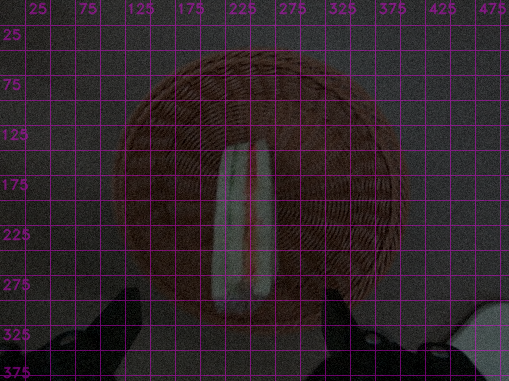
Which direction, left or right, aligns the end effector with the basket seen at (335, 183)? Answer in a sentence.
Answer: Relative to the gripper, the basket seen at (335, 183) is on the right.
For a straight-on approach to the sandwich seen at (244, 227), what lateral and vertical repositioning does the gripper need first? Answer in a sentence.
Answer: The alignment correction needed for the sandwich seen at (244, 227) in the gripper's own frame is 0.2 cm right and 0.6 cm up.
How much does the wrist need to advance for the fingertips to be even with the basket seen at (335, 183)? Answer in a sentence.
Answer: The fingertips would come level with the basket seen at (335, 183) after a forward move of 17.2 cm.
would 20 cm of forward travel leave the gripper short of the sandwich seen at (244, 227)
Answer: nope
